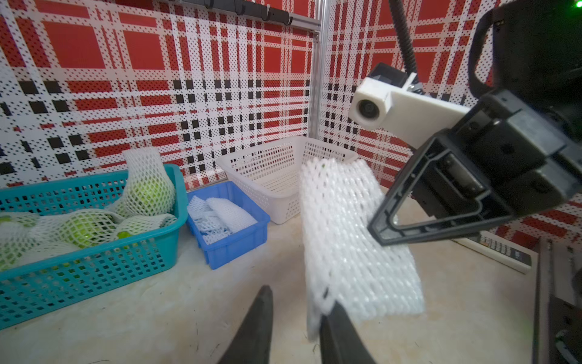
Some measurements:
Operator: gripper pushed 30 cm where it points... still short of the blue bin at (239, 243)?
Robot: no
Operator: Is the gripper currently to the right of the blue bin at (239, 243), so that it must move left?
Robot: yes
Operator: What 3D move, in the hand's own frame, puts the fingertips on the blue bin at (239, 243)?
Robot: 10.4 cm left, 18.9 cm down and 23.4 cm forward
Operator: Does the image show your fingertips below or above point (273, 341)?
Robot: above
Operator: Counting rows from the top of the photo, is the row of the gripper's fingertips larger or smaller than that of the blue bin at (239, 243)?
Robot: larger
